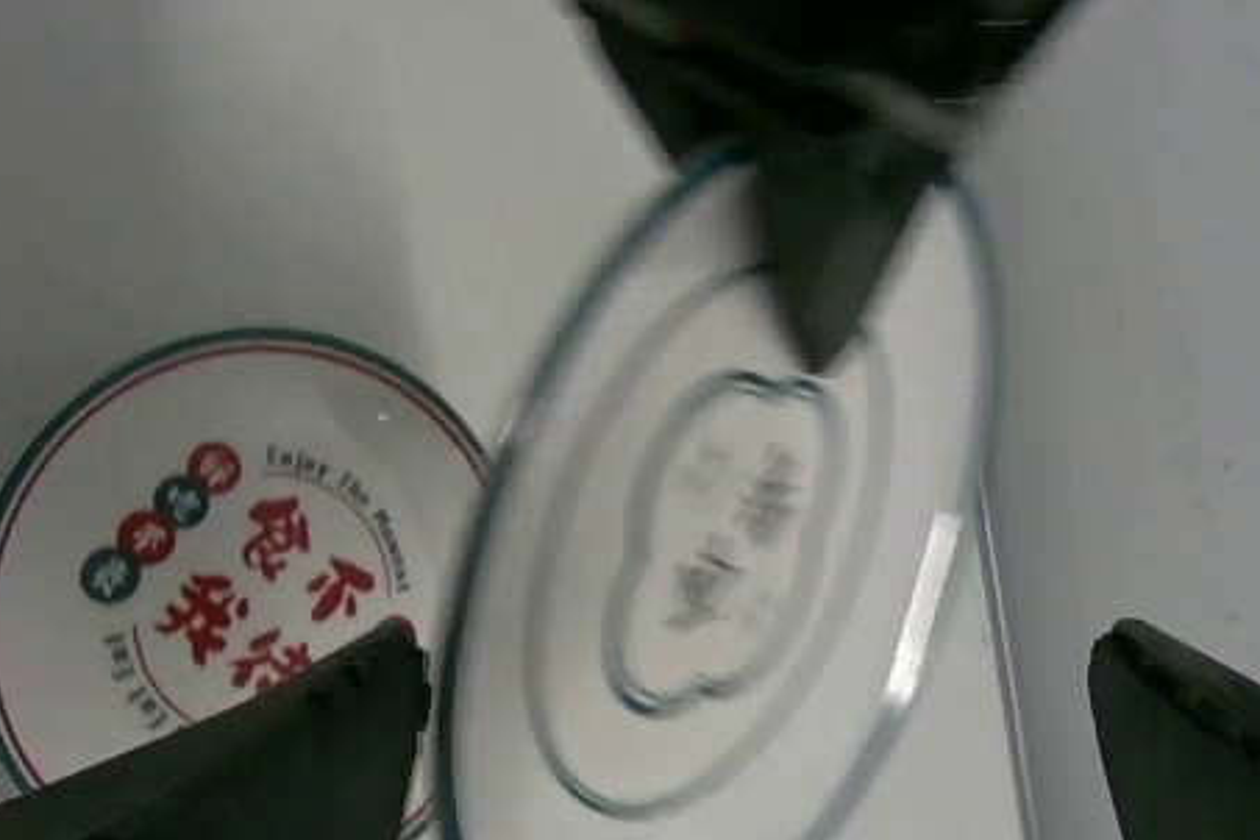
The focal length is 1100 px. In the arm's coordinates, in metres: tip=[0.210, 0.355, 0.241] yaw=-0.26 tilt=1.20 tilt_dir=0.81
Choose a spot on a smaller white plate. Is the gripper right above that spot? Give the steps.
Smaller white plate: pixel (251, 499)
Where the gripper would land: (64, 624)
Offset right in the image: about 0.053 m
Offset up in the image: about 0.040 m
Image right, in the arm's axes = (cos(yaw), sin(yaw)) = (cos(-0.26), sin(-0.26)) = (0.966, -0.257)
Image up, in the arm's axes = (-sin(yaw), cos(yaw)) = (0.257, 0.966)
Move = offset right * image right + offset up * image up = 0.053 * (0.966, -0.257) + 0.040 * (0.257, 0.966) = (0.061, 0.025) m
Goal = tip + move = (0.210, 0.355) + (0.061, 0.025) = (0.271, 0.380) m
Length of the move = sqrt(0.061^2 + 0.025^2) = 0.066 m
Lined up (within 0.02 m)? 0.066 >= 0.02, so no
